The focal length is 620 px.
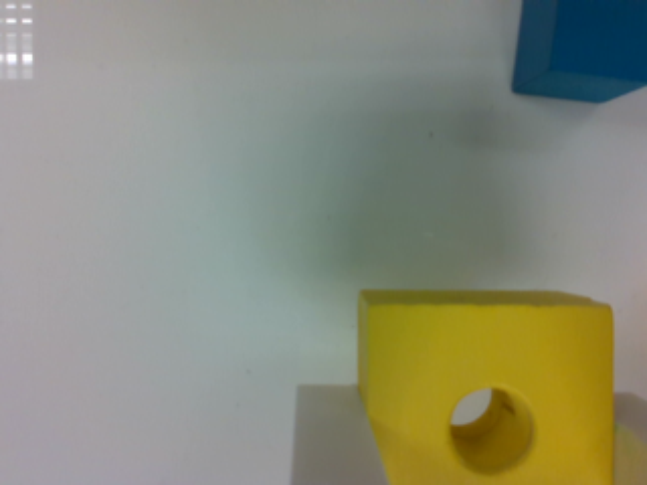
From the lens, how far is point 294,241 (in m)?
0.192

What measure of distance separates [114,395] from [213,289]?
0.045m

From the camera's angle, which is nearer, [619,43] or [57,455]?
[619,43]

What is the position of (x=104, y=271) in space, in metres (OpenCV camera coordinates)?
(-0.068, 0.009, 0.191)

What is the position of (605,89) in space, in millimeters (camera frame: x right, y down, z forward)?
(79, -43, 177)

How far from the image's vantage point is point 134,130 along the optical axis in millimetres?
189

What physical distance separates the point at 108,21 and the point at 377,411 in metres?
0.143

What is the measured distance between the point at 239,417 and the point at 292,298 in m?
0.041

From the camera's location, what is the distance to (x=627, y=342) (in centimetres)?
19.7

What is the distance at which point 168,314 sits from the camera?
19.3 centimetres

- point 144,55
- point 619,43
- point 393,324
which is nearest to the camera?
point 393,324

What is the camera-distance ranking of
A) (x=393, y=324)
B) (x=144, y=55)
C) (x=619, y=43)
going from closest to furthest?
(x=393, y=324) → (x=619, y=43) → (x=144, y=55)

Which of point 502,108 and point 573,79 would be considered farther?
point 502,108

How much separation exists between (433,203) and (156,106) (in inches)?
3.53

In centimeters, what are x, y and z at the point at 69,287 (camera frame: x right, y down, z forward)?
(-7.8, 1.4, 19.1)

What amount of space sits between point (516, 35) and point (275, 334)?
0.387 feet

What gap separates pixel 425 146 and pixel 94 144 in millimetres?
101

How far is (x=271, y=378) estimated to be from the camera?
7.68 inches

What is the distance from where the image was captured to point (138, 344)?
0.633 ft

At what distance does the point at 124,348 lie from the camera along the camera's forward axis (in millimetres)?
193

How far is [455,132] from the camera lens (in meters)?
0.192

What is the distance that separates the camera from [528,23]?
183 mm

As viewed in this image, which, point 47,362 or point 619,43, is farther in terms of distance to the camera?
point 47,362
